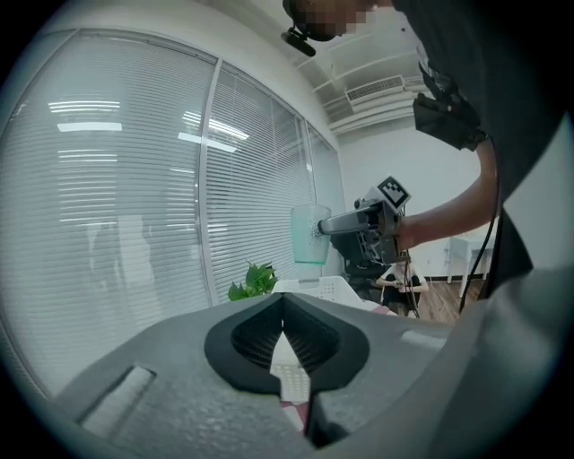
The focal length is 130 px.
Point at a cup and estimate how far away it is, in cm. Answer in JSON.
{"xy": [309, 244], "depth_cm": 21.5}
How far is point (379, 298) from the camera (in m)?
1.41
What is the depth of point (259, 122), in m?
0.86
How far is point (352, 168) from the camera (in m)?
2.26
